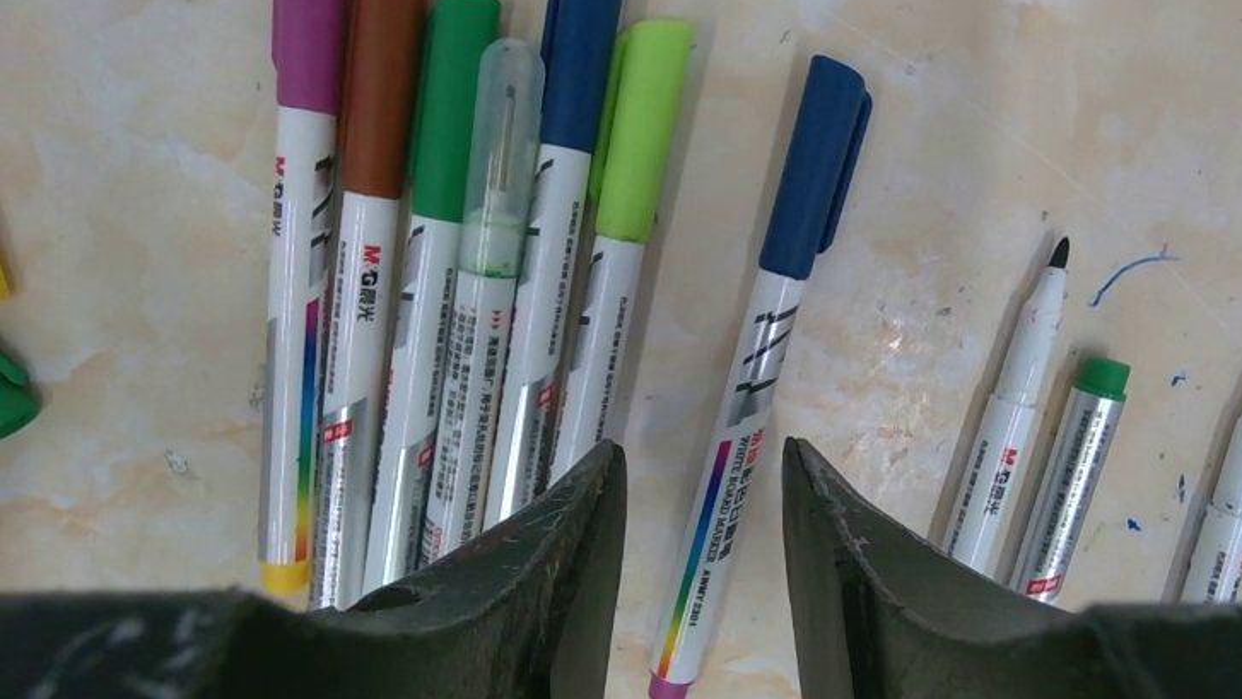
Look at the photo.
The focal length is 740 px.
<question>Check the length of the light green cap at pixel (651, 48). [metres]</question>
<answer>It's 0.041 metres long.</answer>
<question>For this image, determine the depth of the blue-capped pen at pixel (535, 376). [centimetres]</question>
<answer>I'd estimate 14.8 centimetres.</answer>
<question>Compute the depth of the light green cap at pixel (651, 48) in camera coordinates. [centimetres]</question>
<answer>That's 13.7 centimetres.</answer>
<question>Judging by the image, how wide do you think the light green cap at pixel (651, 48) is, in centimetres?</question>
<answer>About 1.3 centimetres, judging by the image.</answer>
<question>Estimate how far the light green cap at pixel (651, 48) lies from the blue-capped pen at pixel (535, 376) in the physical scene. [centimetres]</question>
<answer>They're about 6.7 centimetres apart.</answer>
